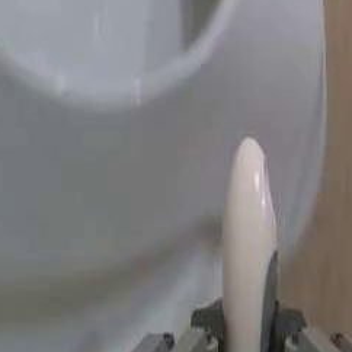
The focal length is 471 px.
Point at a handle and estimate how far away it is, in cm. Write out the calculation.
Pixel: (249, 229)
Endpoints: (223, 258), (276, 258)
Apparent size = 276 - 223 = 53 px
Physical size ~ 2.1 cm
Distance = focal length * physical size / apparent size = 471 * 2.1 / 53 = 18.7 cm
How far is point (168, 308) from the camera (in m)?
0.29
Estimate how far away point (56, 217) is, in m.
0.22
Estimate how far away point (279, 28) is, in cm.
29.5
